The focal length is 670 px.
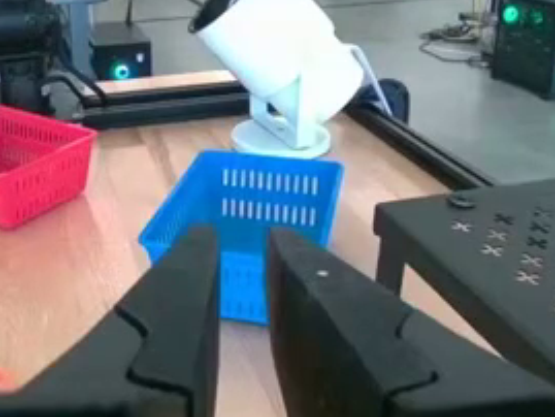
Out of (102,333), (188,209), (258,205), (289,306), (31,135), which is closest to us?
(102,333)

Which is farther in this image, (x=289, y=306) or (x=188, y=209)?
(x=188, y=209)

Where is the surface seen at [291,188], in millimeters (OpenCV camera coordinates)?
(10, -16, 525)

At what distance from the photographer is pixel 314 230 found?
519 millimetres

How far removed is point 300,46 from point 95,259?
27.0cm

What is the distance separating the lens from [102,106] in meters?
0.757

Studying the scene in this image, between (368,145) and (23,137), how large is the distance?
34.7 centimetres

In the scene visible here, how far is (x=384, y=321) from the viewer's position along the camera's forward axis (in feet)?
0.249

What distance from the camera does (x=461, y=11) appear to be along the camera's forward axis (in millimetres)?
4668

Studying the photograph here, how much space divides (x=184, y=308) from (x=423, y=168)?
1.965 feet

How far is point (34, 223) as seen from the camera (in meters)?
0.536

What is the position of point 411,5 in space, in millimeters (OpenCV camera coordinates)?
(948, -1460, 4833)

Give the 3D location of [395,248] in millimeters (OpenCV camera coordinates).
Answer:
(40, 13, 242)

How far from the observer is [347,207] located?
1.903 feet

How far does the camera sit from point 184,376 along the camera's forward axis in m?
0.061

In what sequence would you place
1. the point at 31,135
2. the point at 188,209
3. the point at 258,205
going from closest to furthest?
the point at 188,209 → the point at 258,205 → the point at 31,135

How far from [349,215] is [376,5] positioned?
15.096ft

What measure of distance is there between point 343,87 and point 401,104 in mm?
163

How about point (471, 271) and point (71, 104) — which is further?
point (71, 104)

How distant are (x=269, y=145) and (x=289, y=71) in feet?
0.282

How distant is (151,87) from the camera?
818mm

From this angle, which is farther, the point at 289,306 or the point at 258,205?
the point at 258,205

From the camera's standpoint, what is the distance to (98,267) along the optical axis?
1.587ft
